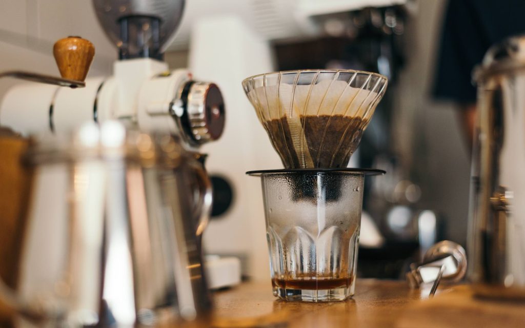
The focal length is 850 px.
[INFO] the clear glass cup at <313, 230> breadth (centimetres): 7.2
